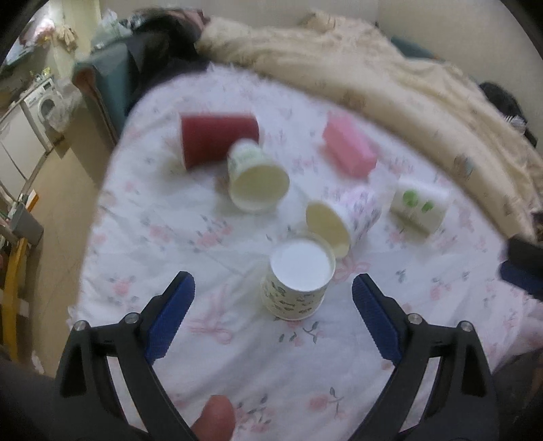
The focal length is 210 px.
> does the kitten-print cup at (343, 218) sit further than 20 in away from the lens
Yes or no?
no
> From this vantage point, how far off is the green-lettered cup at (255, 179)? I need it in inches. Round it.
9 in
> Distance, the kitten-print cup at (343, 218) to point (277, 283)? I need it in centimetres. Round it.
9 cm
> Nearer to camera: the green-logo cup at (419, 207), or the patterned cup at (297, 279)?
the patterned cup
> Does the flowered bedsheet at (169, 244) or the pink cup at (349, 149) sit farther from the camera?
the pink cup
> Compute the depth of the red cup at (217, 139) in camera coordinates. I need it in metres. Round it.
0.27 m
